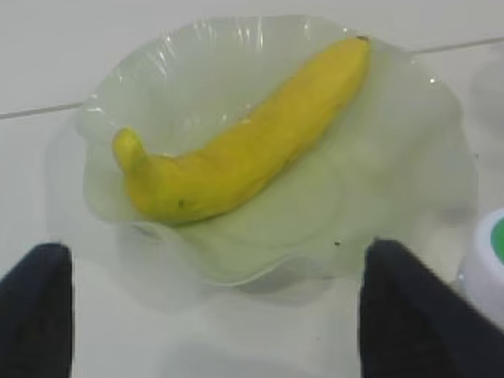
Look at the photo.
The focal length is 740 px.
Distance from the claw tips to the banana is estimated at 30.5 cm.
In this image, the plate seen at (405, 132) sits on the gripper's right.
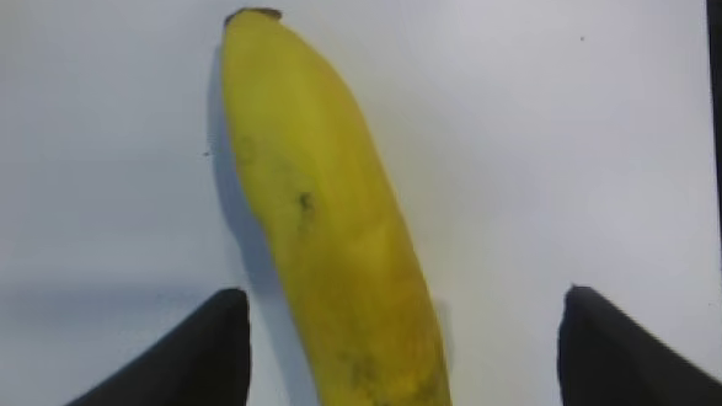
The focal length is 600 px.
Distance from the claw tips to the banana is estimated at 2.5 cm.
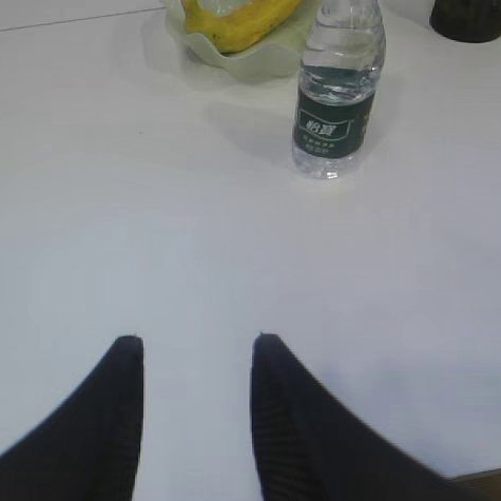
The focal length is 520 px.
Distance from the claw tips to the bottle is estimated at 32.2 cm.
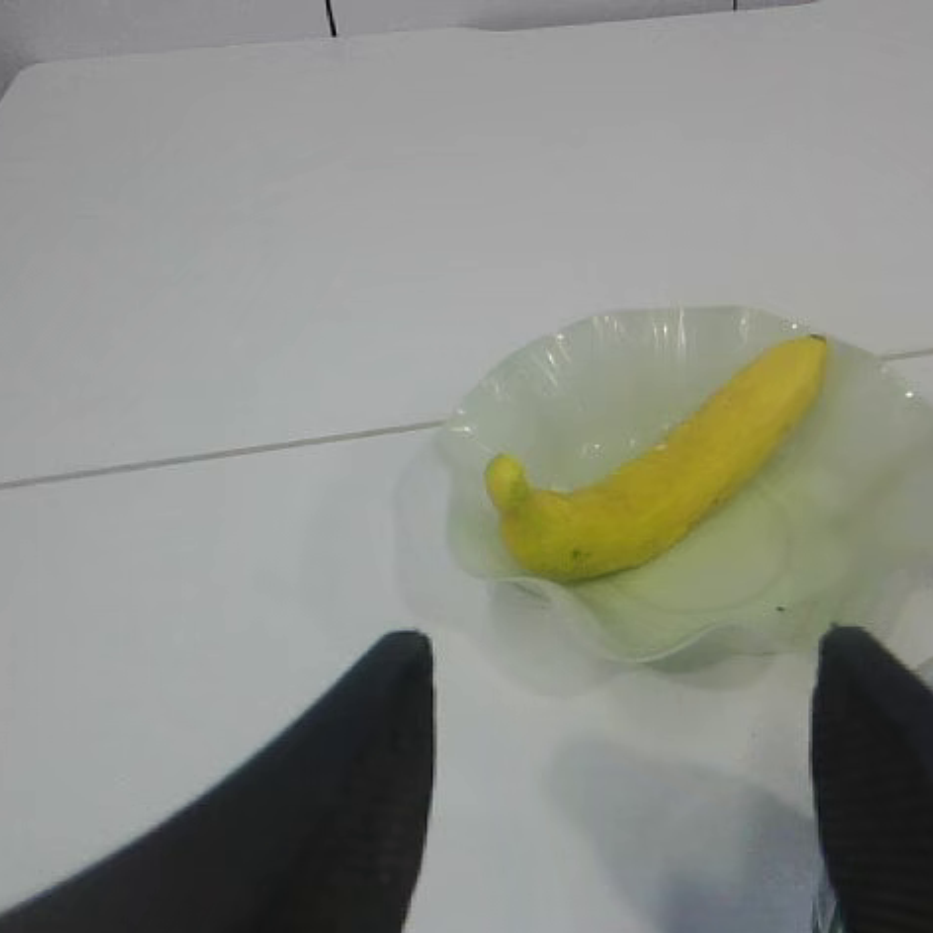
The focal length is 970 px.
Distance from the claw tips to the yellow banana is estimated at 30.4 cm.
